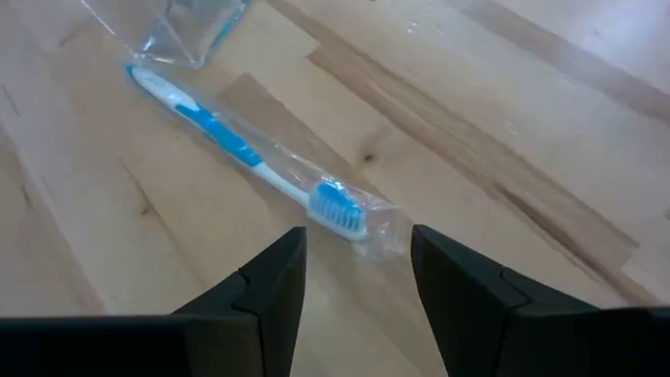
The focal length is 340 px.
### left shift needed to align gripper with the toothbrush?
yes

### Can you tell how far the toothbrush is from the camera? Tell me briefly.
It's 15.4 centimetres away.

